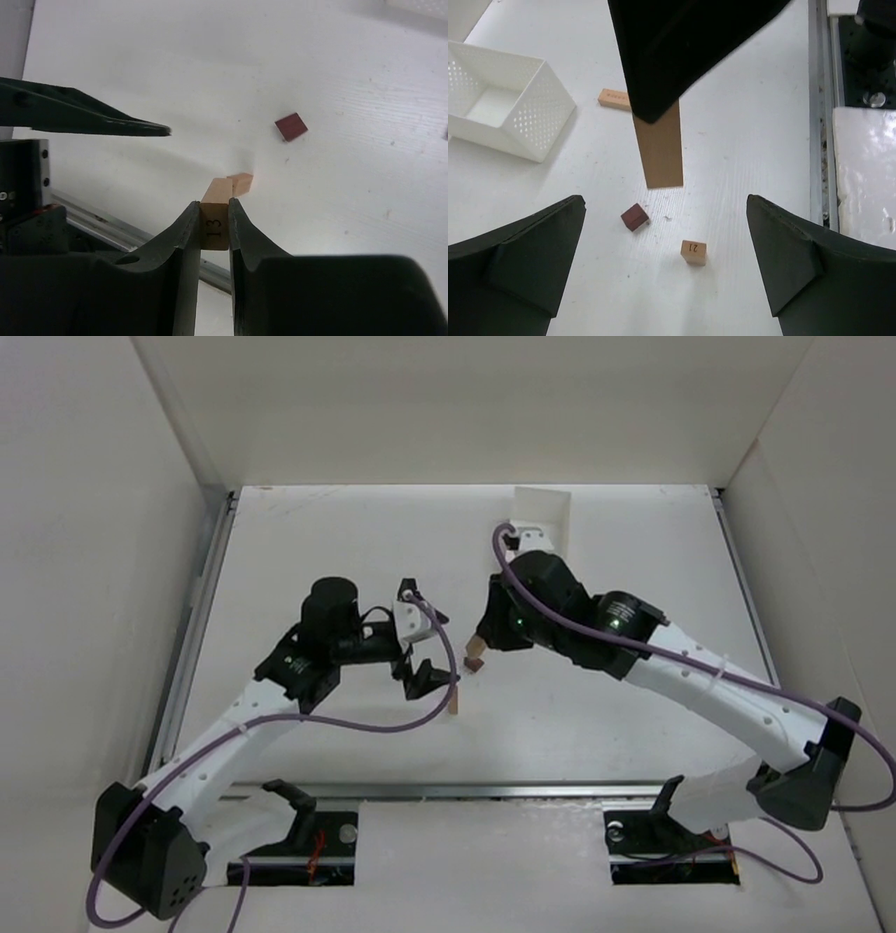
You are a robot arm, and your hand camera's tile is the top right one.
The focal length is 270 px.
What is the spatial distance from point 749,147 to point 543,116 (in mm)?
304

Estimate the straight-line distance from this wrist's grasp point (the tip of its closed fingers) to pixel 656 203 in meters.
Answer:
0.231

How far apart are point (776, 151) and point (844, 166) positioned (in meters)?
0.092

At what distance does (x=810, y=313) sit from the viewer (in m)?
0.081

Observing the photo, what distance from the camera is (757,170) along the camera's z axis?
38.1 cm

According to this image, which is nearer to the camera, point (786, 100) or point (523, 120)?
point (523, 120)

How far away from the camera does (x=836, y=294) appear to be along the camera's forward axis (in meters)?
0.067

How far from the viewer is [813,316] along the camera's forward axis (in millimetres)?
79

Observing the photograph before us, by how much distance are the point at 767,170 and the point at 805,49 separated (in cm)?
24.2

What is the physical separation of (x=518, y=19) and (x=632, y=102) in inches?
24.94

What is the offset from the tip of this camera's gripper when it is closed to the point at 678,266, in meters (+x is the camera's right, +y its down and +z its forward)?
(0.011, 0.101, 0.190)

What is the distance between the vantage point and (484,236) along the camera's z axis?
9.2 centimetres

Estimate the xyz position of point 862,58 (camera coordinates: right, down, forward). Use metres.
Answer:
(0.287, -0.173, 0.413)

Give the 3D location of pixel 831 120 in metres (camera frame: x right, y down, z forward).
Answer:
(0.238, -0.078, 0.412)

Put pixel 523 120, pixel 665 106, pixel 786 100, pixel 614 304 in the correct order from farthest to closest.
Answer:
pixel 786 100 > pixel 523 120 > pixel 614 304 > pixel 665 106

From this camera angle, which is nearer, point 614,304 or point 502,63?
point 614,304

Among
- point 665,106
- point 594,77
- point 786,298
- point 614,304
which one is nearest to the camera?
point 786,298

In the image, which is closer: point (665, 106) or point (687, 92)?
point (665, 106)

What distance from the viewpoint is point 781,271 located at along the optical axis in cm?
10.3

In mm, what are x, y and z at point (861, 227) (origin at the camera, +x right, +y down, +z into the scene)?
(231, 68, 335)

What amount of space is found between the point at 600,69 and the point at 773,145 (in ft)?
1.092

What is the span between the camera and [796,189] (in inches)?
14.33

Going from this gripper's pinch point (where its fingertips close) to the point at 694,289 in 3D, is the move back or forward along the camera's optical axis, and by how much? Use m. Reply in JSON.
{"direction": "forward", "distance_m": 0.178}

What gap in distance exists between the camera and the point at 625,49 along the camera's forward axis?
0.360 ft

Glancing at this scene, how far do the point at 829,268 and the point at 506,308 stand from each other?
0.311 ft

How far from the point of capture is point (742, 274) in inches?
12.90

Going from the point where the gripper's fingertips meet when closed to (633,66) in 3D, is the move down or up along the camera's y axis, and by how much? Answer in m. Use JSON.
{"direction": "up", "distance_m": 0.061}
